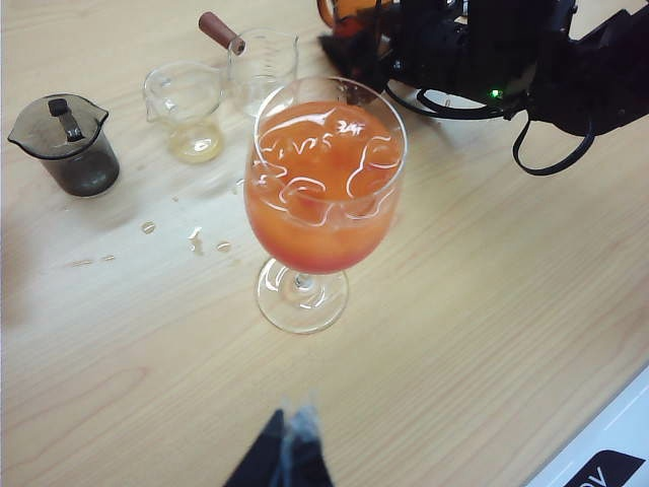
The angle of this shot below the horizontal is 65°.
